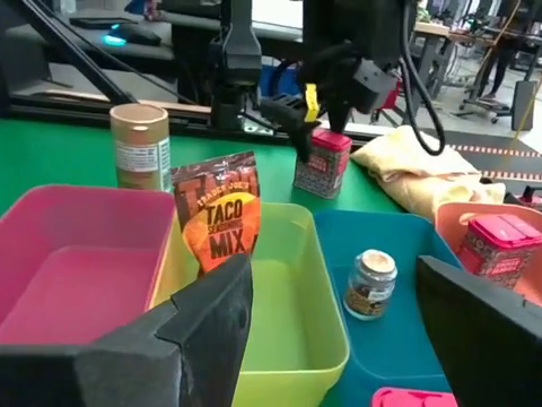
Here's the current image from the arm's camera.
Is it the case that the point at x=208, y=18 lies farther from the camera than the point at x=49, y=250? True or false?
True.

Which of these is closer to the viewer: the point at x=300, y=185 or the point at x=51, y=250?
The point at x=51, y=250.

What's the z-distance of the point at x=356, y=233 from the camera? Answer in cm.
36.0 cm.

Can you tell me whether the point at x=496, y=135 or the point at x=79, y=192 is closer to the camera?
The point at x=79, y=192.

